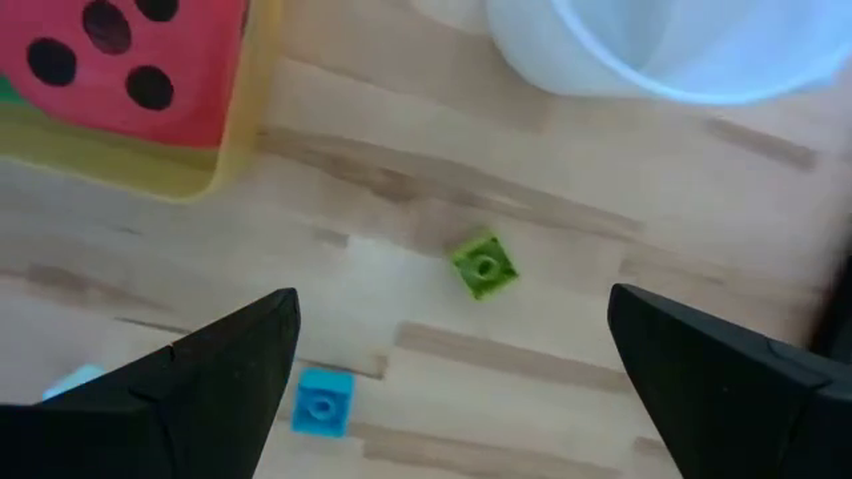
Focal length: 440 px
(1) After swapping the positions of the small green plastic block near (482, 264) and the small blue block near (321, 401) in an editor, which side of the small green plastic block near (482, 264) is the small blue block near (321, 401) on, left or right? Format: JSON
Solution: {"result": "right"}
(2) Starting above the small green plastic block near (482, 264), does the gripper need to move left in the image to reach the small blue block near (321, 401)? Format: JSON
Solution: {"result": "yes"}
